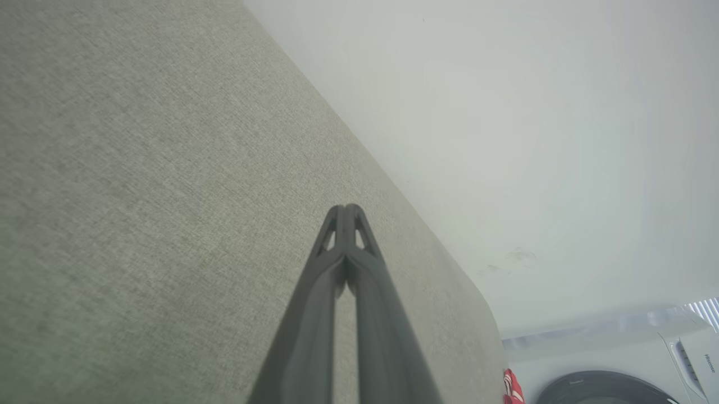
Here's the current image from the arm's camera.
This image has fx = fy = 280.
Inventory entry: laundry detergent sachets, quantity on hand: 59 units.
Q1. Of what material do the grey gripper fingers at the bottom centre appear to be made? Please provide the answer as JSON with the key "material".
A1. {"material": "plastic"}

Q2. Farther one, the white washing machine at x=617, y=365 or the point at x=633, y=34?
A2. white washing machine at x=617, y=365

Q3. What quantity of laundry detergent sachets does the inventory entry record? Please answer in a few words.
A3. 59 units

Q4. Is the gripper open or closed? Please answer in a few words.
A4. The gripper is closed.

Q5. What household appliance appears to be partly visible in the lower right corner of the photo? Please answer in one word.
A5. Washer

